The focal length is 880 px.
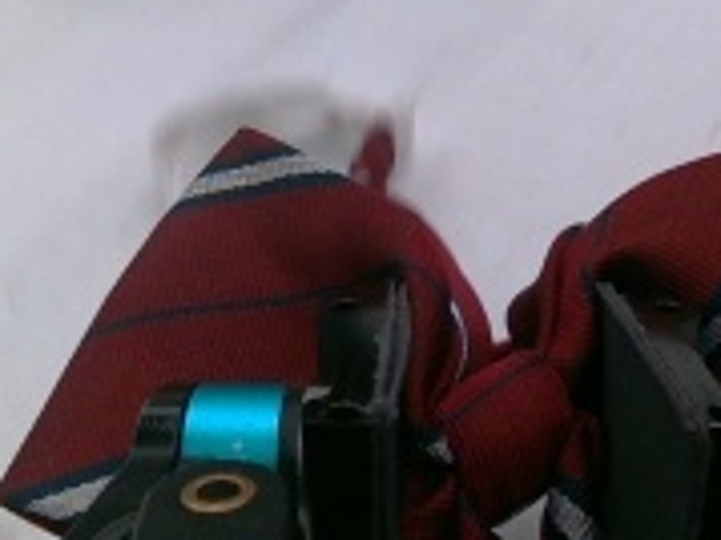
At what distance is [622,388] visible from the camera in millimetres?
88

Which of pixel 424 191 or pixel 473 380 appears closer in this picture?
pixel 473 380

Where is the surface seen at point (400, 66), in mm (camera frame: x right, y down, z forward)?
(11, -53, 234)

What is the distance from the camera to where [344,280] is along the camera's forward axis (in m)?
0.112

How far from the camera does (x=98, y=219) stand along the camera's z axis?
214mm

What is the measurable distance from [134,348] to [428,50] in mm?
149

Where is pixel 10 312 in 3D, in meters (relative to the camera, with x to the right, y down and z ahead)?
(-0.077, 0.010, 0.199)

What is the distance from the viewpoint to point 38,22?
0.897 feet

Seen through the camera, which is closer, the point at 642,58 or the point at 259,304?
the point at 259,304

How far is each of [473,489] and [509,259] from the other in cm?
10.0

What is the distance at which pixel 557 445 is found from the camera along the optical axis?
0.095m

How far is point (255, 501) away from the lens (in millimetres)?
67

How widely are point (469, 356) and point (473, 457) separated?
1.6cm

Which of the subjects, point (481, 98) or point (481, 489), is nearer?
point (481, 489)

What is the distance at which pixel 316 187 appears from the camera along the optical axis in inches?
4.51

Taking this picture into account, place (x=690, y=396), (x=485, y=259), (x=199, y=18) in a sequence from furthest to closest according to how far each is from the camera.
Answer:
1. (x=199, y=18)
2. (x=485, y=259)
3. (x=690, y=396)

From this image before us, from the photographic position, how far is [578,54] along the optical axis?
0.226 meters

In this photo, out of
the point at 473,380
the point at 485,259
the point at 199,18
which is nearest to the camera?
the point at 473,380

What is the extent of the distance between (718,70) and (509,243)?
0.076 m

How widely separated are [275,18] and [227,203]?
15.3 cm

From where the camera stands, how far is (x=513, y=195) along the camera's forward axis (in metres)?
0.198

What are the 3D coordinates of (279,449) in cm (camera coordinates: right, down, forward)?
(-0.7, 1.6, 7.7)
